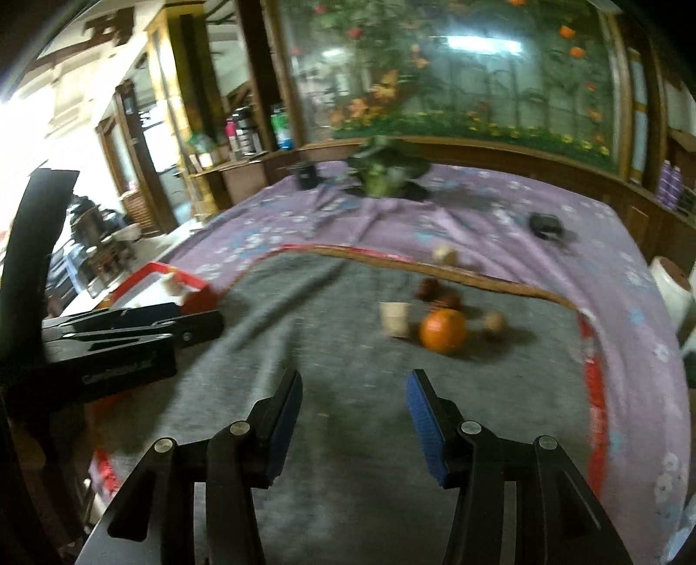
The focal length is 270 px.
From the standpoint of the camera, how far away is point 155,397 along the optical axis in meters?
0.201

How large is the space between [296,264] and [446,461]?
288 millimetres

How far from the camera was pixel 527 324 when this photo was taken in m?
0.202

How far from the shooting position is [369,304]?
0.255m

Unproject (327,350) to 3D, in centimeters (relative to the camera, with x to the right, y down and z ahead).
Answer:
(-1.9, 3.5, 22.2)

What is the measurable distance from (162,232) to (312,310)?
4043 mm

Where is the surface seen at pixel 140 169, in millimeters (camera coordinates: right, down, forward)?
(-2811, -1871, 2382)

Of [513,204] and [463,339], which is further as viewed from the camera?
[513,204]

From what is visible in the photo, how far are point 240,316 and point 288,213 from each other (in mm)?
286

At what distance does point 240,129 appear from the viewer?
59.40 inches

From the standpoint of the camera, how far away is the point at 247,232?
1.487 ft

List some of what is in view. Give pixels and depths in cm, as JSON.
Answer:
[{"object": "grey mat", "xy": [339, 313], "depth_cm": 25.3}, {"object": "pale fruit", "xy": [494, 325], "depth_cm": 19.0}]

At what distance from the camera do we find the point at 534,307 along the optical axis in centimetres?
20.9

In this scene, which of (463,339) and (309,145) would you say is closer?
(463,339)

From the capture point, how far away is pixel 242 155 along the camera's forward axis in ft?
5.064

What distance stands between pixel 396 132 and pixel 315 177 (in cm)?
88.7

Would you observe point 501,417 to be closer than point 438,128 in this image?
Yes

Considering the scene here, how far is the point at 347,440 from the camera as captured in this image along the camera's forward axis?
0.533 feet
